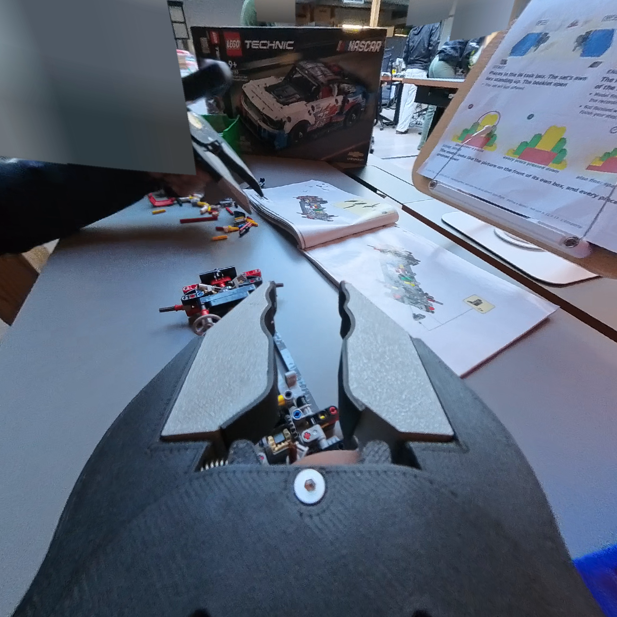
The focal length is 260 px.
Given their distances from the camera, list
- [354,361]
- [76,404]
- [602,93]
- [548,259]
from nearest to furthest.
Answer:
[354,361]
[76,404]
[602,93]
[548,259]

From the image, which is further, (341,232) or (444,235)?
(444,235)

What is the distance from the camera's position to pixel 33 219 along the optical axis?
368 mm

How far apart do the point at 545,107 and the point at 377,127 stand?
17.775 feet

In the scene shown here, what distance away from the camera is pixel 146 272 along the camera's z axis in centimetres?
34.3

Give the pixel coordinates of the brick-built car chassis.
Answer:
[217,293]

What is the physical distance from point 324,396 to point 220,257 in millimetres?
254

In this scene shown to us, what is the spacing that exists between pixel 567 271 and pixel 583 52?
250mm

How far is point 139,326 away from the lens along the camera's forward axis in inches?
10.76

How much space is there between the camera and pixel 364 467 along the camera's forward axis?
5.3 centimetres

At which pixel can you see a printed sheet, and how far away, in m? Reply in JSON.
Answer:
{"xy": [534, 117], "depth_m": 0.320}

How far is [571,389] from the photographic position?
0.23 metres

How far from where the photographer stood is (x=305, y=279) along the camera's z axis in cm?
34.0

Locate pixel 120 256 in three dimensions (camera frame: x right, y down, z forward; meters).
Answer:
(-0.267, -0.073, 0.368)

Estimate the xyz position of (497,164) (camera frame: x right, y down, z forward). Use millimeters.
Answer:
(252, -192, 344)

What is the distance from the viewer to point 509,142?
0.34 m

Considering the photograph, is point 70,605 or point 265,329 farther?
point 265,329

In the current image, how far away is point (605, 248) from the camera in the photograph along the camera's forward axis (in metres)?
0.26

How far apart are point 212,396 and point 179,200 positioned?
54.0 cm
